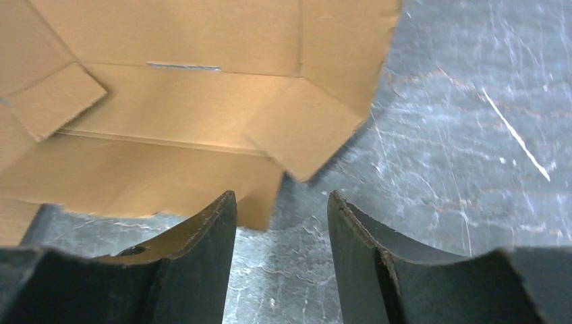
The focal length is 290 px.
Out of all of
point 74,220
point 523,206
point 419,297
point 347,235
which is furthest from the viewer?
point 74,220

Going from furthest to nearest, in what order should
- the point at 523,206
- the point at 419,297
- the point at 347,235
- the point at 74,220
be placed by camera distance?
the point at 74,220 → the point at 523,206 → the point at 347,235 → the point at 419,297

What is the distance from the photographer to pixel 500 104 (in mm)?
193

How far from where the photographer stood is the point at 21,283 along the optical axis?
3.2 centimetres

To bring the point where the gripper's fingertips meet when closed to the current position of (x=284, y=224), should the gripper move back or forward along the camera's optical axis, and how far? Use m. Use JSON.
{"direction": "forward", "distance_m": 0.038}

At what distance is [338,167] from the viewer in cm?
19.3

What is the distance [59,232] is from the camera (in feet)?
0.656

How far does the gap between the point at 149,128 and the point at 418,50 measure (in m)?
0.202

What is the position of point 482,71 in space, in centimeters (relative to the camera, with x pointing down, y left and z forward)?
(-6.3, -13.7, 20.0)

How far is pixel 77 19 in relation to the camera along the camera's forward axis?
0.194 metres

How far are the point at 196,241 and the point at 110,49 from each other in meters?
0.196

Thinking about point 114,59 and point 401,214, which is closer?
point 401,214

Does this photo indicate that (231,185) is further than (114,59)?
No

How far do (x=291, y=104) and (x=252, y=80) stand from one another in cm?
3.8

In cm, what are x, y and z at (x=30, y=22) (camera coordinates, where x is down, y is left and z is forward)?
(-9.4, 16.9, 19.3)

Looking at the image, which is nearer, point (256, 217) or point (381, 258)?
point (381, 258)

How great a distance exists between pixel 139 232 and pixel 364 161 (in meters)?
0.157

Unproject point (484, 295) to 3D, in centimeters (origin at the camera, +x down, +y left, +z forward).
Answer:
(1.8, -2.6, 3.8)

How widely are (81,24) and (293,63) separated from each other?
0.147 meters

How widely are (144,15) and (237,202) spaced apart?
0.438 ft

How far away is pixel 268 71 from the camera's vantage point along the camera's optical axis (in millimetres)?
207

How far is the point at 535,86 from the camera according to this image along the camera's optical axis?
0.194 metres

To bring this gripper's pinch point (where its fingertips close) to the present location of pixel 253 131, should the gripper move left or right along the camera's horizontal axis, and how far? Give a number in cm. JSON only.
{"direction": "left", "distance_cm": 1.9}

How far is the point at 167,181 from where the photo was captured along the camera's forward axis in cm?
19.7

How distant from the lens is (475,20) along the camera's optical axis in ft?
0.688

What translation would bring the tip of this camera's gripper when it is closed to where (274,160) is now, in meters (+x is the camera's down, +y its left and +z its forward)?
(-0.018, 0.005, 0.045)

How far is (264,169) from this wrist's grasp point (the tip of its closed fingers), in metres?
0.047
